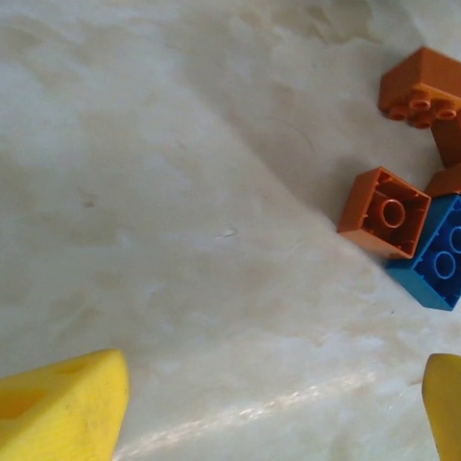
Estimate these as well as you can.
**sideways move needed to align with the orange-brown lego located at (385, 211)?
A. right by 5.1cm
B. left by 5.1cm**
A

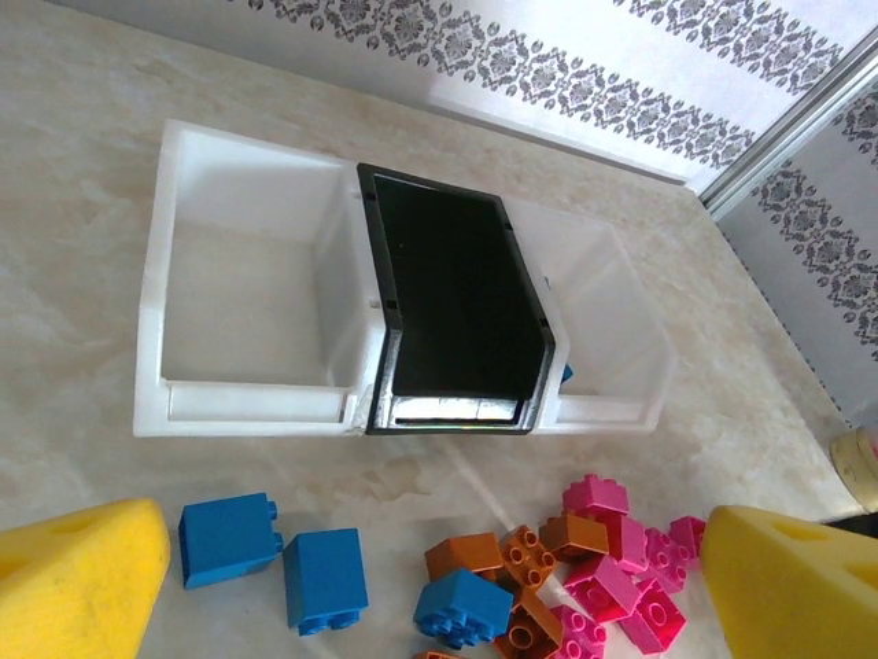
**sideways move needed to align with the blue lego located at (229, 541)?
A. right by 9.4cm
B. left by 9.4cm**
B

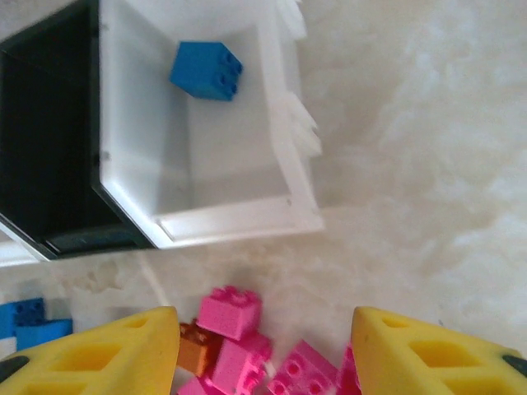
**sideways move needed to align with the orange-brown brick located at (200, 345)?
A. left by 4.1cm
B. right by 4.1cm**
A

